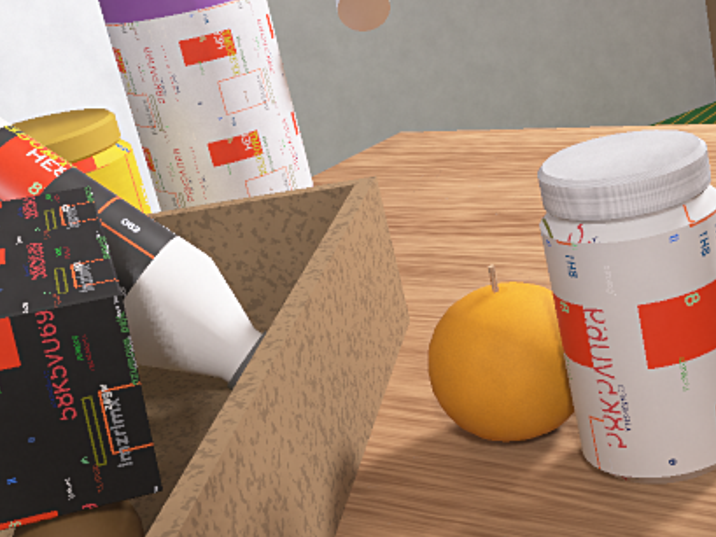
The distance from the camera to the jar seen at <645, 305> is 42.4 cm.
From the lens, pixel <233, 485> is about 38.5 cm away.
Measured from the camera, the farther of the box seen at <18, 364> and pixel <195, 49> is pixel <195, 49>.
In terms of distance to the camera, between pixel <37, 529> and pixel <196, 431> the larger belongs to pixel <196, 431>.
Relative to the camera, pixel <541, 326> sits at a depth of 48.2 cm.
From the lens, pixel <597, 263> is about 42.4 cm away.
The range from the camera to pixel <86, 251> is 45.9 cm.
